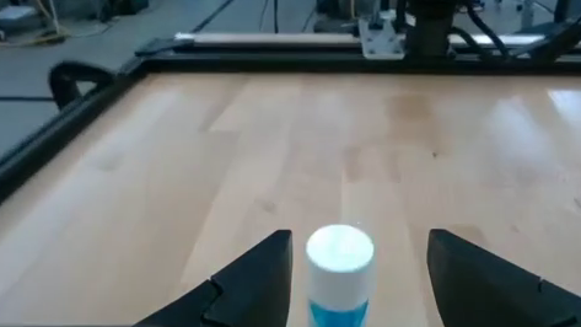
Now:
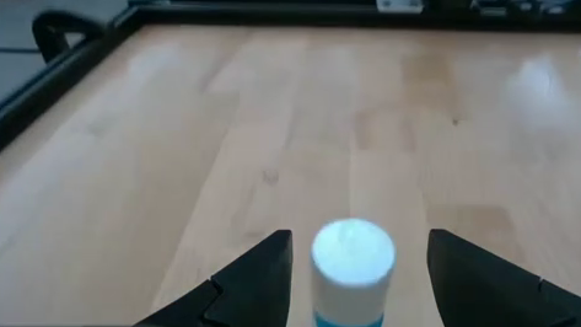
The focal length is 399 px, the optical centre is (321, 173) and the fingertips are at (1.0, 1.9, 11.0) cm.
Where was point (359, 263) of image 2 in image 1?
[347, 254]
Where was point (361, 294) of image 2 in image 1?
[348, 278]
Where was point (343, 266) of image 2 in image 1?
[333, 256]
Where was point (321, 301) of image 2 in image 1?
[313, 289]
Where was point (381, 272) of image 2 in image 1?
[363, 260]
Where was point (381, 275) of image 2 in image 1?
[363, 263]
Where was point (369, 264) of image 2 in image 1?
[355, 254]
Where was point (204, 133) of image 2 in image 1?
[207, 168]
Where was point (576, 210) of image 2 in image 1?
[544, 229]
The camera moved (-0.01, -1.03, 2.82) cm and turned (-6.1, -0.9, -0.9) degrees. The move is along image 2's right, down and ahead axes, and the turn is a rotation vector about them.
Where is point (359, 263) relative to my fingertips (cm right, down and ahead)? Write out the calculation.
Match in image 1: (347, 254)
Lens distortion: small
Without the rotation = (347, 254) rotated by (6.1, 0.9, 0.9) degrees = (352, 211)
Parallax in y = 211 - 263 = -52 px
Pixels from centre = 211 - 173 = 38 px
Depth = (focal length × move down - pixels from centre × move ahead) / parallax = (399 × (-1.03) - 38 × 2.82) / (-52) = (-410.97 - 107.16) / (-52) = -518.13 / (-52) = 10.0 cm
Right of the camera = (x - centre x) × depth / focal length = (359 - 321) × 10.0 / 399 = 1.0 cm
Down from the camera = (y - centre y) × depth / focal length = (263 - 173) × 10.0 / 399 = 2.3 cm
Offset = (right, down, depth) - fingertips = (1.0, 2.3, 10.0) - (1.0, 1.9, 11.0) = (0.0, 0.4, -1.0) cm
Between the fingers? yes
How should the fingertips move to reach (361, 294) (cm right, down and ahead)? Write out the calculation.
Match in image 1: (348, 278)
Lens distortion: small
Without the rotation = (348, 278) rotated by (6.1, 0.9, 0.9) degrees = (352, 234)
Parallax in y = 234 - 294 = -60 px
Pixels from centre = 234 - 173 = 61 px
Depth = (focal length × move down - pixels from centre × move ahead) / parallax = (399 × (-1.03) - 61 × 2.82) / (-60) = (-410.97 - 172.02) / (-60) = -582.99 / (-60) = 9.7 cm
Right of the camera = (x - centre x) × depth / focal length = (361 - 321) × 9.7 / 399 = 1.0 cm
Down from the camera = (y - centre y) × depth / focal length = (294 - 173) × 9.7 / 399 = 2.9 cm
Offset = (right, down, depth) - fingertips = (1.0, 2.9, 9.7) - (1.0, 1.9, 11.0) = (0.0, 1.0, -1.3) cm
Between the fingers? yes
